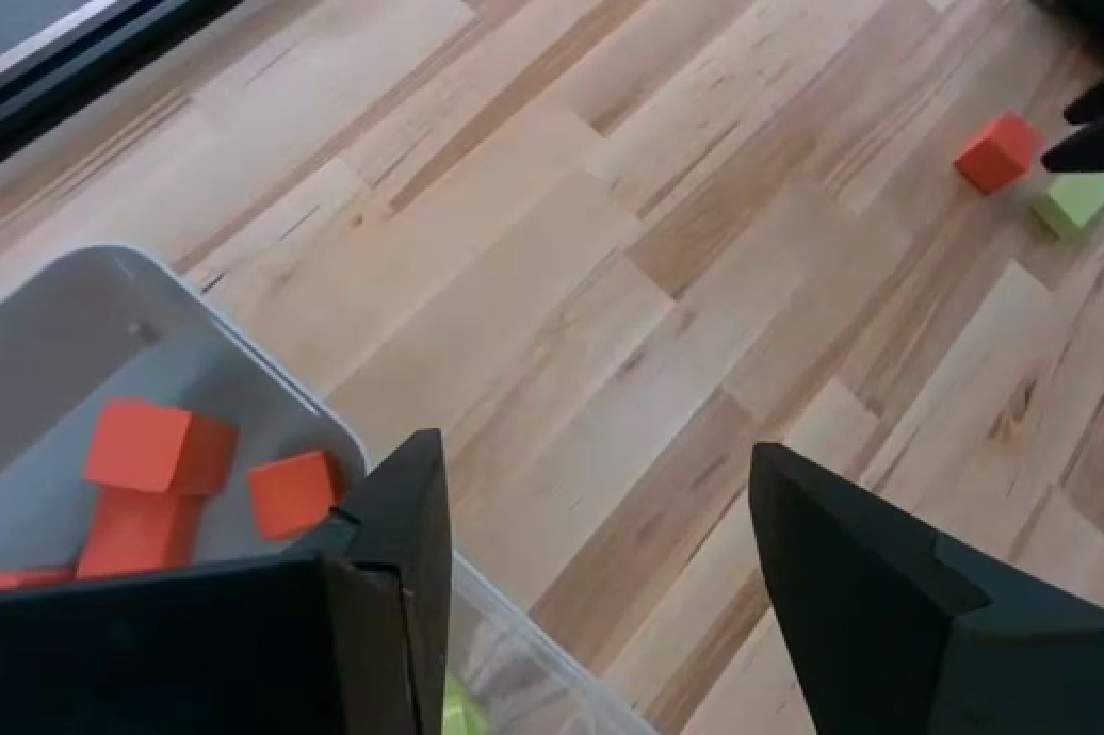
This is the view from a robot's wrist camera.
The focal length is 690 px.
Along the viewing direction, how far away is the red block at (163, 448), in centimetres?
Approx. 24.8 centimetres
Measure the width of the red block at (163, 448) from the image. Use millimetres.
Approx. 30 millimetres
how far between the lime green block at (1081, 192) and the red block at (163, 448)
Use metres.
Approx. 0.512 metres
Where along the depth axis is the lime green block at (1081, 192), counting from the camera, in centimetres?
Approx. 42.5 centimetres
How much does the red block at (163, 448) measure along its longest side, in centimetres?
Approx. 5.4 centimetres
